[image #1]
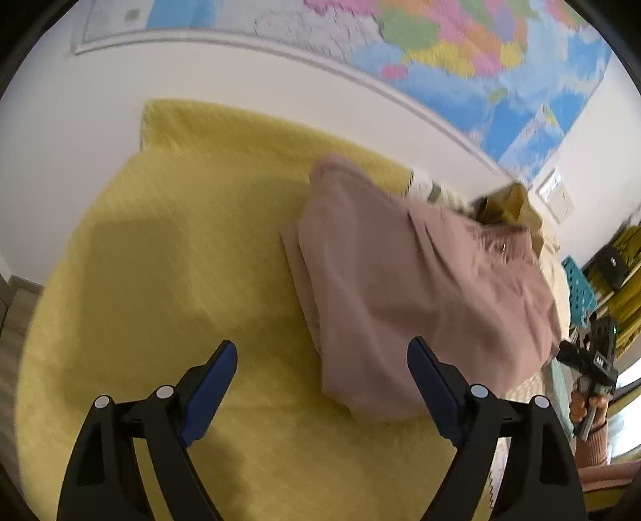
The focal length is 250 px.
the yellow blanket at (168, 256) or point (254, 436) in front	point (254, 436)
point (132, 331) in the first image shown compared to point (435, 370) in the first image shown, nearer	point (435, 370) in the first image shown
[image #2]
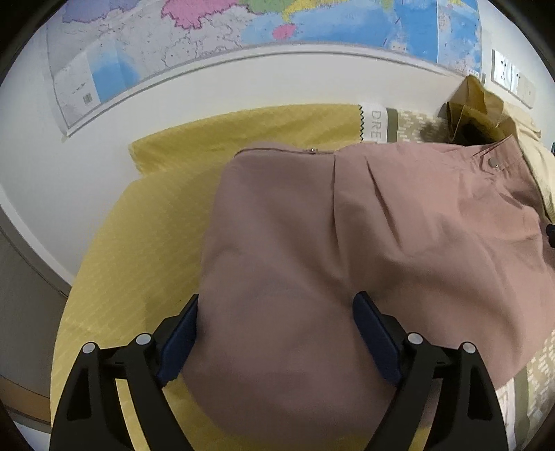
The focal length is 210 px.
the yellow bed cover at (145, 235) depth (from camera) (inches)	8.3
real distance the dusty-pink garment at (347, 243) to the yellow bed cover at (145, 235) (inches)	8.3
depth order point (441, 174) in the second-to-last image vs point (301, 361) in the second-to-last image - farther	point (441, 174) in the second-to-last image
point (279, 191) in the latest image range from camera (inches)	5.8
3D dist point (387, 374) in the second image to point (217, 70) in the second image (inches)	16.7
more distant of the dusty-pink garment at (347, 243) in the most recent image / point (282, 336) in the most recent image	dusty-pink garment at (347, 243) in the most recent image
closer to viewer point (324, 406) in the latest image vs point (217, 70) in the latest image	point (324, 406) in the latest image
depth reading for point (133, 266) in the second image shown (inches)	7.2
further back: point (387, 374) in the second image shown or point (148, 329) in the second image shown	point (148, 329) in the second image shown
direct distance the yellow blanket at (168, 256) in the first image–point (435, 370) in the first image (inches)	7.3
